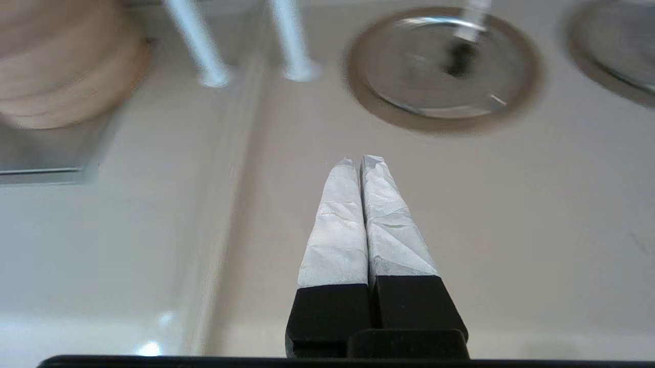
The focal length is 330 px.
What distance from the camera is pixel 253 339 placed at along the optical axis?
335 millimetres

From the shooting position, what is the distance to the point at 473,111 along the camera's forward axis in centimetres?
46.0

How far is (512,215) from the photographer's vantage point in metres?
0.38

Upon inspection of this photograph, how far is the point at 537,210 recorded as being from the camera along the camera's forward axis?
38.0 cm

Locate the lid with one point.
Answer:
(409, 72)
